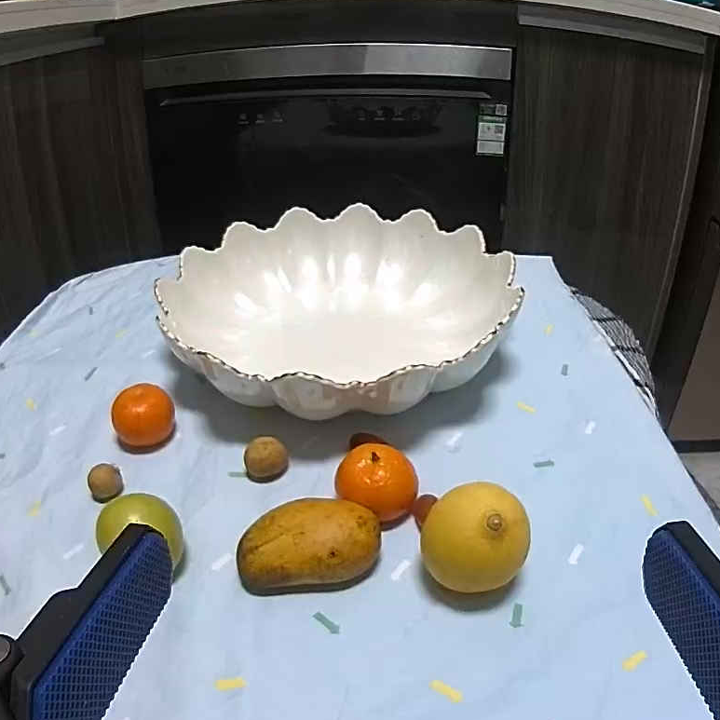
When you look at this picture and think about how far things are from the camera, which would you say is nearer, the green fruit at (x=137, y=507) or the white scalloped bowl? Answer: Should be the green fruit.
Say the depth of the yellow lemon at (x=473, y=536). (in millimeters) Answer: The depth is 248 mm.
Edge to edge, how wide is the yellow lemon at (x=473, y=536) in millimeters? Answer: 52 mm wide.
